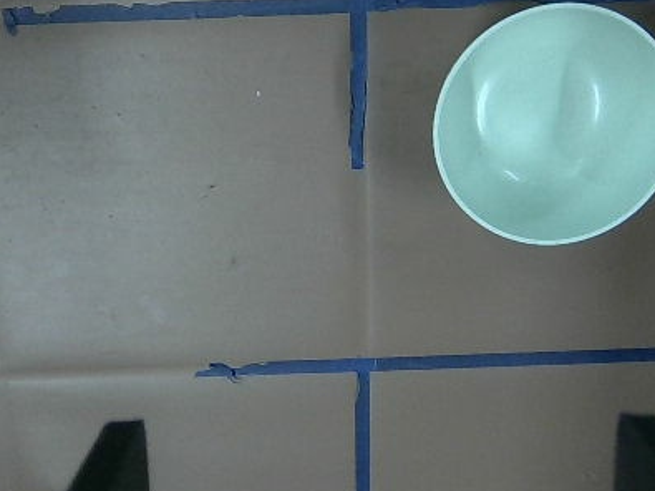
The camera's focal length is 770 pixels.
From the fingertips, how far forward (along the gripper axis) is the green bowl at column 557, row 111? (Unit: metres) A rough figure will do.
0.31 m
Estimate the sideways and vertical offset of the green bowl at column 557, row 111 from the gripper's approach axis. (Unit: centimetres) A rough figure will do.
13 cm to the right / 5 cm up
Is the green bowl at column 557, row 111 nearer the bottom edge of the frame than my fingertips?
no
